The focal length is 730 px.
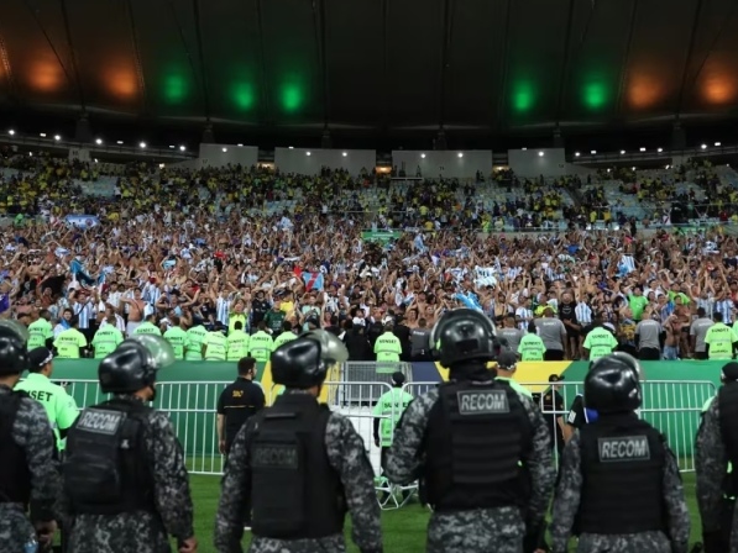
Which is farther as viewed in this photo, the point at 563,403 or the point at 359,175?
the point at 359,175

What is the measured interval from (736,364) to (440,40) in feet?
102

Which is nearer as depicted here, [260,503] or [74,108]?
[260,503]

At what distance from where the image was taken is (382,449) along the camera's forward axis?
8.13m

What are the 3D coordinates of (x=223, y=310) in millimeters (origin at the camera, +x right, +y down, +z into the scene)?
(-3374, 790, 17112)

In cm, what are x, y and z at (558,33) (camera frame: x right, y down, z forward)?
(925, -1188, 3512)

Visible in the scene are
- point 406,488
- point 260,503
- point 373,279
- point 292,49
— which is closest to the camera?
point 260,503

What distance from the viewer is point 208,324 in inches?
635

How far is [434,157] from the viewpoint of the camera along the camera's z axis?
4114 centimetres

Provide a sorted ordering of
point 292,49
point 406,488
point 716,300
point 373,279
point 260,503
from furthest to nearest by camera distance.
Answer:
point 292,49 > point 373,279 > point 716,300 > point 406,488 > point 260,503

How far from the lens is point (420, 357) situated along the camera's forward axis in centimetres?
1341

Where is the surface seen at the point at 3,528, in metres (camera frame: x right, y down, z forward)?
(-2.10, 1.45, 4.31)

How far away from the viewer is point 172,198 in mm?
33532

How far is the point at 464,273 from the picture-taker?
2005 cm

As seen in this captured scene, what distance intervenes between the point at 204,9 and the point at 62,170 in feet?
33.8

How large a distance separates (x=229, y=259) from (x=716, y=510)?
19.5m

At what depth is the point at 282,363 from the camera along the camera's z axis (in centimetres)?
385

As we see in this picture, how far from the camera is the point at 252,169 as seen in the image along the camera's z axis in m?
40.1

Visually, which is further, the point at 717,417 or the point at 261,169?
the point at 261,169

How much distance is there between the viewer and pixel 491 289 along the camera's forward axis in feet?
56.5

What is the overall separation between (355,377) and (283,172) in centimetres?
3004

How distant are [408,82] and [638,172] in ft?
44.1

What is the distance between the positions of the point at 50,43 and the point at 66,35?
0.96 m
